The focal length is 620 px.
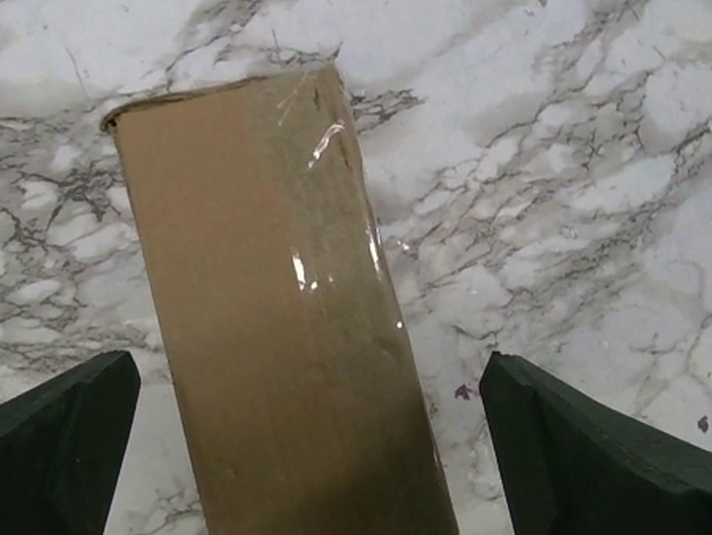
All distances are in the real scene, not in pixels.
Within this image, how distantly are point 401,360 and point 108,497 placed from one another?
75 millimetres

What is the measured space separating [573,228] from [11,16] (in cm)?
33.8

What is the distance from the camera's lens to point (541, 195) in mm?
373

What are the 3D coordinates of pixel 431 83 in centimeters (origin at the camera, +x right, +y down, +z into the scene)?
(4.4, -10.8, 37.0)

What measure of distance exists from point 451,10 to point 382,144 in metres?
0.096

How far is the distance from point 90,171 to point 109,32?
7.9 centimetres

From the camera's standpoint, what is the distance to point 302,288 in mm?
156

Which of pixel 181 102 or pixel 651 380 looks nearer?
pixel 181 102

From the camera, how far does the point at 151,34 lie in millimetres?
344

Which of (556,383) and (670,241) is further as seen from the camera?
(670,241)

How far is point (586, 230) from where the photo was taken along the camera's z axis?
375mm

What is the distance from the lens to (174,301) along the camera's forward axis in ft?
0.498

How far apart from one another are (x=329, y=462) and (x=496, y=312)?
8.89 inches

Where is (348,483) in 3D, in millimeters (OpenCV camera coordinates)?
(-2, 53, 152)

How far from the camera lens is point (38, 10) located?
33.5 cm

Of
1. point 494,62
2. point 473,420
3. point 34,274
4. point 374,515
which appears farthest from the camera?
point 494,62

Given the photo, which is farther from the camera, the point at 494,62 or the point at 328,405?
the point at 494,62

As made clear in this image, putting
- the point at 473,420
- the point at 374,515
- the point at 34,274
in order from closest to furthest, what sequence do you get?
the point at 374,515, the point at 34,274, the point at 473,420

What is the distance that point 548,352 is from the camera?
0.361 meters

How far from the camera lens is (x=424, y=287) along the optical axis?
1.159 ft

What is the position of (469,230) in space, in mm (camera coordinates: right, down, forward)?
(65, -21, 362)

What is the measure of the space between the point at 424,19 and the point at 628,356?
9.21 inches

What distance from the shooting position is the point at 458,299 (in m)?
0.356
